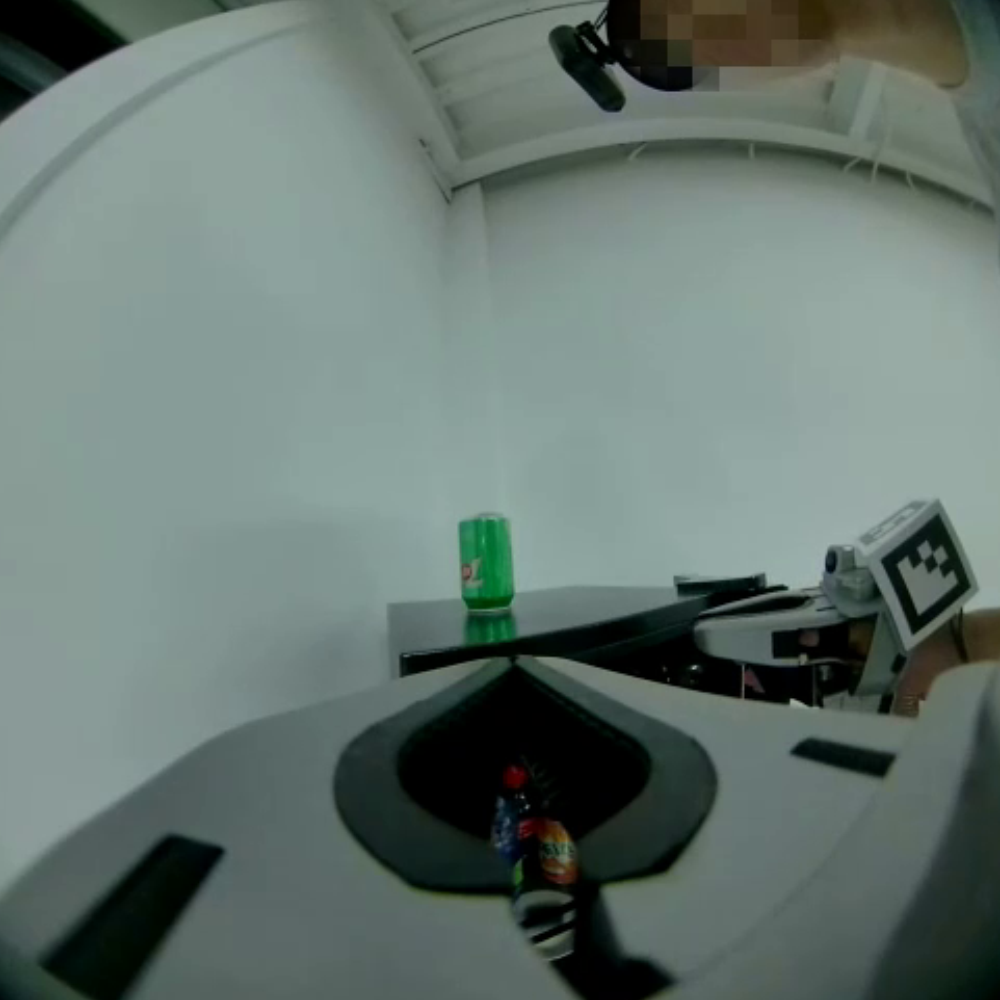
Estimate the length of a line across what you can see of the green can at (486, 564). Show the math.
Actual span ~ 6.0 cm
Edges: (460, 564), (512, 564)
Span in pixels = 512 - 460 = 52 px
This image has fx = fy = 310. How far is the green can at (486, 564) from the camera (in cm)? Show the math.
Distance from the camera = focal length * actual span / span in pixels = 310 * 6.0 / 52 = 35.8 cm
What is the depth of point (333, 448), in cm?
48.0
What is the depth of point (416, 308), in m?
0.78
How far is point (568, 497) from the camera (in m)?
0.79
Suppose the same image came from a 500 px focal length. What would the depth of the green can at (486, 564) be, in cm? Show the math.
Distance from the camera = focal length * actual span / span in pixels = 500 * 6.0 / 52 = 57.7 cm
